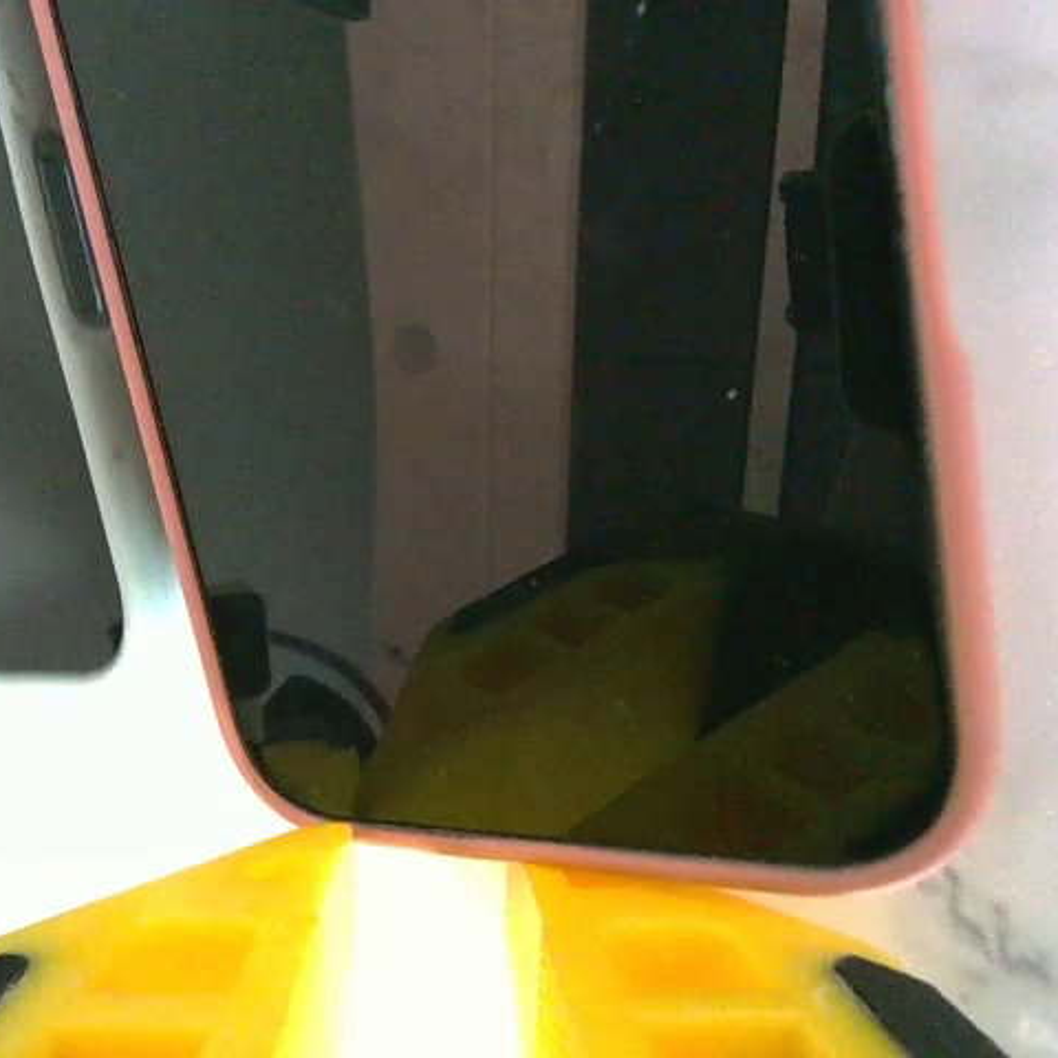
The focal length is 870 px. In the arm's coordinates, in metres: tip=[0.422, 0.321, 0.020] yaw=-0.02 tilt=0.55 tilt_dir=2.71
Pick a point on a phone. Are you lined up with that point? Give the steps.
Phone: pixel (569, 571)
Where the gripper would land: (457, 847)
Offset right in the picture ≈ 0.014 m
Offset up in the picture ≈ 0.035 m
Picture right, in the arm's axes = (cos(yaw), sin(yaw)) = (cos(-0.02), sin(-0.02)) = (1.000, -0.020)
Picture up, in the arm's axes = (-sin(yaw), cos(yaw)) = (0.020, 1.000)
Move = offset right × picture right + offset up × picture up = 0.014 × (1.000, -0.020) + 0.035 × (0.020, 1.000) = (0.015, 0.035) m
New position = tip + move = (0.422, 0.321) + (0.015, 0.035) = (0.437, 0.356) m
Distance to move = √(0.015² + 0.035²) = 0.038 m
Lined up (within 0.02 m)? 0.038 ≥ 0.02, so no
